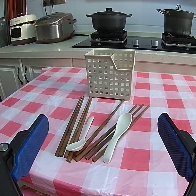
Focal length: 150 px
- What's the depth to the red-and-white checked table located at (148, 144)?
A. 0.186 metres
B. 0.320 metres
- B
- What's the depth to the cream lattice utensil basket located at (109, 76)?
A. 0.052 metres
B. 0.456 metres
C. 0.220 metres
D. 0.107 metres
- B
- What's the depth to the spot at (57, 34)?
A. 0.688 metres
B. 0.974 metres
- B
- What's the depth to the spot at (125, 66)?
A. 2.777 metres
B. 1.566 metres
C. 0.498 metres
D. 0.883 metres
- C
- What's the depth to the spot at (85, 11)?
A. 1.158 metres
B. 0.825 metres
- A
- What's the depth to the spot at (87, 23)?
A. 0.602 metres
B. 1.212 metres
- B
